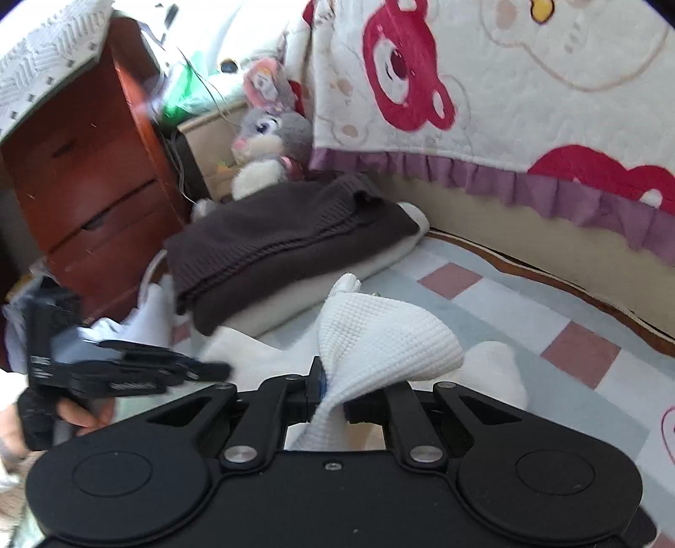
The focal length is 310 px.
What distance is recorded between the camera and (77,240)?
49.6 cm

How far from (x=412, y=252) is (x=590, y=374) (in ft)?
1.06

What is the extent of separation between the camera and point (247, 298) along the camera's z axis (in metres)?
0.38

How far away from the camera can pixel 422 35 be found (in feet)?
0.96

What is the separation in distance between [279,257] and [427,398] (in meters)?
0.32

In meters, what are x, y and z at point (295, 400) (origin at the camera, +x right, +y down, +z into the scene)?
(-0.011, 0.031, 0.087)

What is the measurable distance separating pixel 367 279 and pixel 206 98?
0.66m

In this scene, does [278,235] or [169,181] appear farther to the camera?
[169,181]

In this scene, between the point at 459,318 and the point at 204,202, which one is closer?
the point at 459,318

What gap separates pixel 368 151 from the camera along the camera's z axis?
0.55 meters

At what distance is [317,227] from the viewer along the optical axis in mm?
421

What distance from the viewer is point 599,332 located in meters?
0.23

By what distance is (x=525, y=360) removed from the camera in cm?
24.7

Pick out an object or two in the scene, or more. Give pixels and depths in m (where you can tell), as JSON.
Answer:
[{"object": "cream garment", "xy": [337, 287]}, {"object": "brown knit sweater", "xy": [287, 244], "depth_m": 0.393}]

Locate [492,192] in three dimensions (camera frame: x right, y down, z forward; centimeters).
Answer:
(20.1, -12.8, 34.9)

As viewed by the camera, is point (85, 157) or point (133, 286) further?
point (133, 286)

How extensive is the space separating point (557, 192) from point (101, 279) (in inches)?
31.44

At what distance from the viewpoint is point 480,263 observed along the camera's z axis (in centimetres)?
39.7
